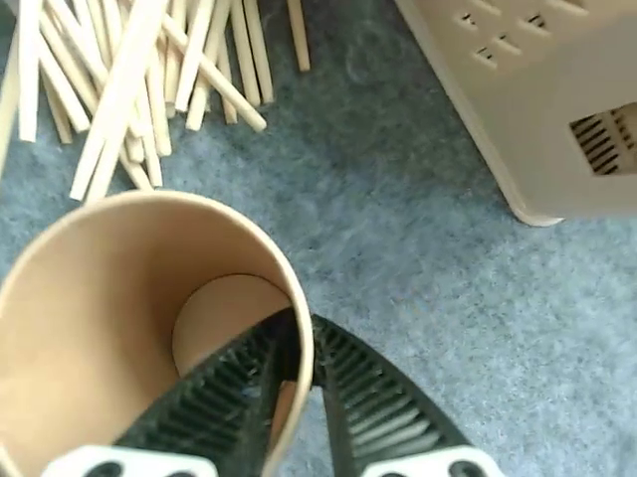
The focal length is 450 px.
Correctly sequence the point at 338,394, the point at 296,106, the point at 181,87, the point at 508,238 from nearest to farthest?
the point at 338,394
the point at 181,87
the point at 296,106
the point at 508,238

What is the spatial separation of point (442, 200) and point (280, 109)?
0.084 metres

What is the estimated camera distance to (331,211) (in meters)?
0.198

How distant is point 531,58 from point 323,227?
0.332 ft

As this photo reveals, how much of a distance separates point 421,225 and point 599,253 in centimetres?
9.4

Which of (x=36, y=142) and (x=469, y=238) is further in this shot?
(x=469, y=238)

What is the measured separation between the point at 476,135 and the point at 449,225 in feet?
0.139

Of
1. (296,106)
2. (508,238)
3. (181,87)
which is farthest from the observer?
(508,238)

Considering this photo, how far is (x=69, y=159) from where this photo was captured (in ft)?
0.586

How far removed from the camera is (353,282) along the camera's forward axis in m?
0.201

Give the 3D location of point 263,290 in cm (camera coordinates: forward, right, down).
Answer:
(18.0, -2.7, 2.1)

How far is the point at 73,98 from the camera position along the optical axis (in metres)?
0.168

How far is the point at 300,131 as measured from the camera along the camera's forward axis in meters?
0.194

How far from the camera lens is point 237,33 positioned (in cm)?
18.5

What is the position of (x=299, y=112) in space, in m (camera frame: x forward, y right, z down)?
(0.194, -0.013, -0.055)

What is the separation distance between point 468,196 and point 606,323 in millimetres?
98

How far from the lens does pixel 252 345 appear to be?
0.110m

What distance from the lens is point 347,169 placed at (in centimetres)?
19.9

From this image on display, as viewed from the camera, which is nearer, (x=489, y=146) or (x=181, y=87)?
(x=181, y=87)

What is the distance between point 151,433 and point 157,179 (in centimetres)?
11.9

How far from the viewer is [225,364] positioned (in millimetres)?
102

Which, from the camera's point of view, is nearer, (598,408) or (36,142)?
(36,142)

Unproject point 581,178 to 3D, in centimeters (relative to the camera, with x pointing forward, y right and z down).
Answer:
(16.5, 9.2, -2.2)
